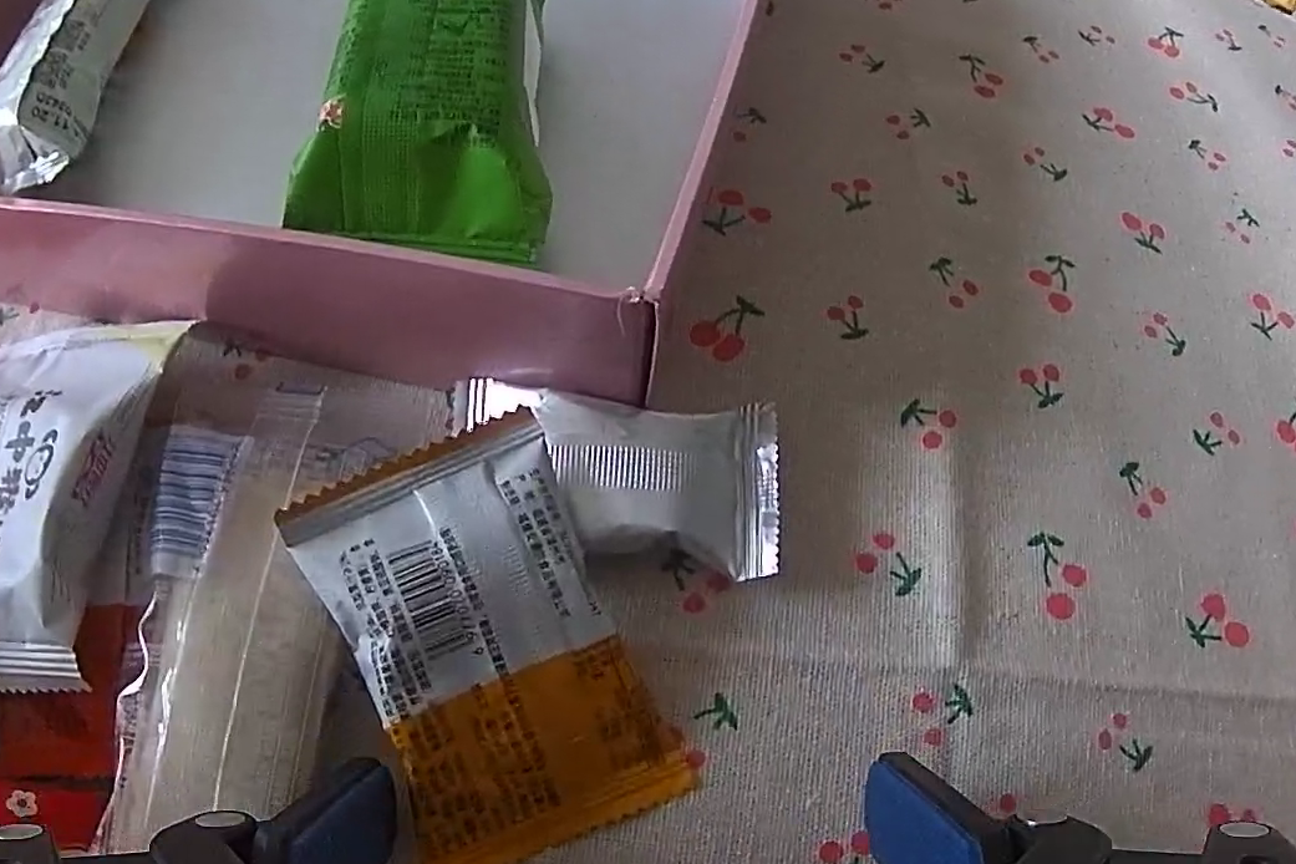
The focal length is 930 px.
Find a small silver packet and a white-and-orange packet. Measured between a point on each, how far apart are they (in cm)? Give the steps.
Small silver packet: at (667, 487), depth ≈ 16.8 cm
White-and-orange packet: at (481, 636), depth ≈ 15.2 cm
Difference across the image ≈ 4.0 cm
Depth difference = 16.8 - 15.2 = 1.6 cm
Straight-line distance = sqrt(difference across the image^2 + depth difference^2) = sqrt(4.0^2 + 1.6^2) = 4.3 cm
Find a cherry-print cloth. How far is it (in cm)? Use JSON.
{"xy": [1128, 313], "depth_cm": 20.3}
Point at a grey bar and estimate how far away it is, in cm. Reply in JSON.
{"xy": [70, 51], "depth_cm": 19.4}
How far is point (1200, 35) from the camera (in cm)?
24.9
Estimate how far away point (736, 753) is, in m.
0.16
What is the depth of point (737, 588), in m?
0.18
